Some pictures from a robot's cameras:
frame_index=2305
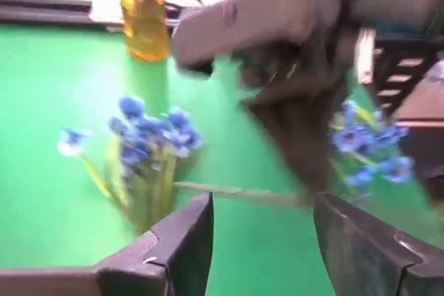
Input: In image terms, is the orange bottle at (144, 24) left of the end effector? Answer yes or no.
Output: Yes.
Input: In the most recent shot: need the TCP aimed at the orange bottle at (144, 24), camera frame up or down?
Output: Up.
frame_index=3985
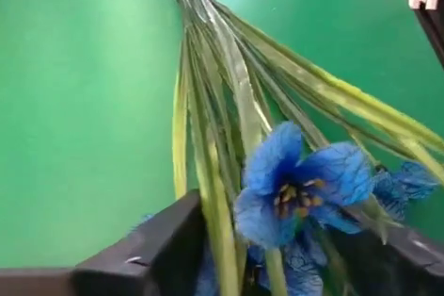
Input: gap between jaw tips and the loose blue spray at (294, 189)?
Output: 3.0 cm.
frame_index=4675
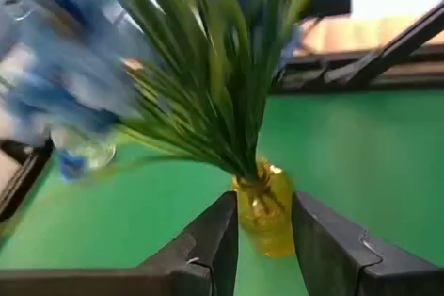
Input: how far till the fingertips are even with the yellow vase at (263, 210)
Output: 12.4 cm.
